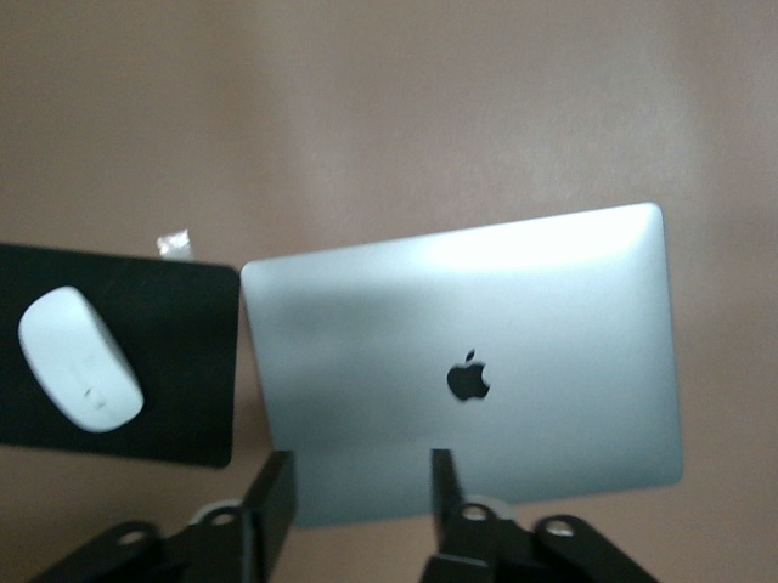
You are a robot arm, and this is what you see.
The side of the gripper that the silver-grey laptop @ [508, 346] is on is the right.
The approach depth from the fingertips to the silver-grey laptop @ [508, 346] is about 7.2 inches.
